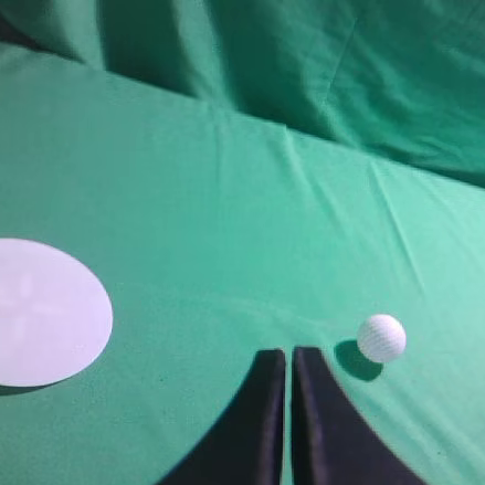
The round white plate at [18, 312] is fixed in place; which horizontal direction should the ball at [382, 336] be shifted to reach it? Answer: left
Is the ball at [382, 336] small enough across to fit between gripper fingers set to 0.02 m? Answer: no
